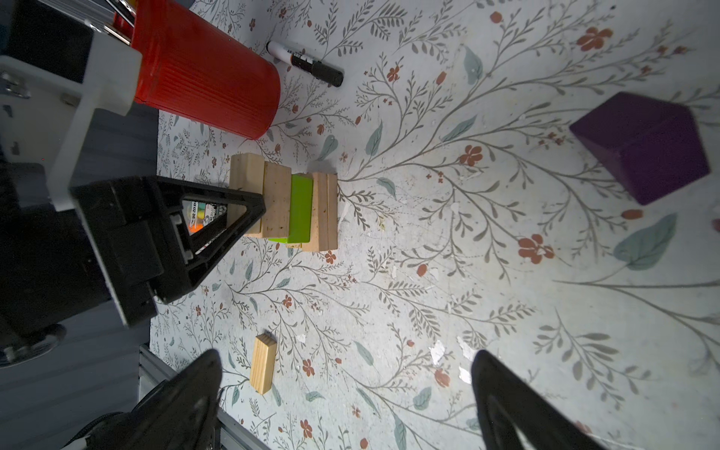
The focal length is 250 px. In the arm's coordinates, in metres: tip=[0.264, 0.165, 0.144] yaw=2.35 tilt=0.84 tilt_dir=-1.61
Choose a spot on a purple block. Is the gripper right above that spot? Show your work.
Purple block: pixel (638, 133)
Going straight down, the gripper lands at: (446, 301)
Error right in the image: about 0.105 m
Error up in the image: about 0.092 m
Image right, in the arm's axes = (cos(yaw), sin(yaw)) = (cos(2.35), sin(2.35)) = (-0.703, 0.711)
Image up, in the arm's axes = (-sin(yaw), cos(yaw)) = (-0.711, -0.703)
Move = error right * image right + error up * image up = 0.105 * (-0.703, 0.711) + 0.092 * (-0.711, -0.703) = (-0.139, 0.010) m
Goal = tip + move = (0.264, 0.165) + (-0.139, 0.010) = (0.125, 0.175) m
Distance to move = sqrt((-0.139)^2 + 0.010^2) = 0.139 m
Lined up (within 0.02 m)? 0.139 >= 0.02, so no
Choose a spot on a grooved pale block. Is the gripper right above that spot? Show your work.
Grooved pale block: pixel (266, 345)
Going straight down, the gripper lands at: (446, 301)
Error right in the image: about -0.217 m
Error up in the image: about -0.073 m
Image right, in the arm's axes = (cos(yaw), sin(yaw)) = (cos(2.35), sin(2.35)) = (-0.703, 0.711)
Image up, in the arm's axes = (-sin(yaw), cos(yaw)) = (-0.711, -0.703)
Move = error right * image right + error up * image up = -0.217 * (-0.703, 0.711) + (-0.073) * (-0.711, -0.703) = (0.204, -0.103) m
Goal = tip + move = (0.264, 0.165) + (0.204, -0.103) = (0.468, 0.062) m
Distance to move = sqrt(0.204^2 + (-0.103)^2) = 0.229 m
Lined up (within 0.02 m)? 0.229 >= 0.02, so no
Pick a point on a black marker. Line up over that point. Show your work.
Black marker: pixel (323, 72)
Going straight down, the gripper lands at: (446, 301)
Error right in the image: about -0.113 m
Error up in the image: about 0.219 m
Image right, in the arm's axes = (cos(yaw), sin(yaw)) = (cos(2.35), sin(2.35)) = (-0.703, 0.711)
Image up, in the arm's axes = (-sin(yaw), cos(yaw)) = (-0.711, -0.703)
Move = error right * image right + error up * image up = -0.113 * (-0.703, 0.711) + 0.219 * (-0.711, -0.703) = (-0.076, -0.234) m
Goal = tip + move = (0.264, 0.165) + (-0.076, -0.234) = (0.188, -0.069) m
Distance to move = sqrt((-0.076)^2 + (-0.234)^2) = 0.246 m
Already lined up (within 0.02 m)? 0.246 >= 0.02, so no
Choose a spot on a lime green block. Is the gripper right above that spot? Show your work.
Lime green block: pixel (301, 186)
Going straight down, the gripper lands at: (446, 301)
Error right in the image: about -0.118 m
Error up in the image: about 0.095 m
Image right, in the arm's axes = (cos(yaw), sin(yaw)) = (cos(2.35), sin(2.35)) = (-0.703, 0.711)
Image up, in the arm's axes = (-sin(yaw), cos(yaw)) = (-0.711, -0.703)
Move = error right * image right + error up * image up = -0.118 * (-0.703, 0.711) + 0.095 * (-0.711, -0.703) = (0.015, -0.151) m
Goal = tip + move = (0.264, 0.165) + (0.015, -0.151) = (0.279, 0.014) m
Distance to move = sqrt(0.015^2 + (-0.151)^2) = 0.152 m
Lined up (within 0.02 m)? 0.152 >= 0.02, so no
